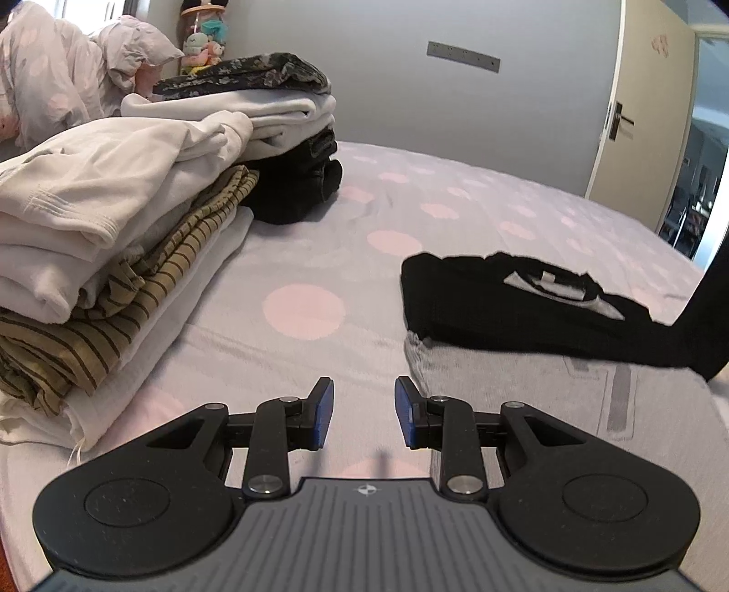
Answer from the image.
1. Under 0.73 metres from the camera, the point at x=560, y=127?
No.
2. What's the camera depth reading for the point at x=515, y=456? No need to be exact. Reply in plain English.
From the viewpoint of this photo, the point at x=515, y=456 is 0.07 metres away.
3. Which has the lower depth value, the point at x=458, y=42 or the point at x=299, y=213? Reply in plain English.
The nearer to the camera, of the point at x=458, y=42 and the point at x=299, y=213, is the point at x=299, y=213.
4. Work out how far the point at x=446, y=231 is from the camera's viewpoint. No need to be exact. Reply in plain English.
Relative to the camera, the point at x=446, y=231 sits at a depth of 0.50 metres.
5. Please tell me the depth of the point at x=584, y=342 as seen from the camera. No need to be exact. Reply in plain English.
The distance between the lens and the point at x=584, y=342 is 0.30 metres.
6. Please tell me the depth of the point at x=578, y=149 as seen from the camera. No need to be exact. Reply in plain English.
In this image, the depth of the point at x=578, y=149 is roughly 1.67 metres.
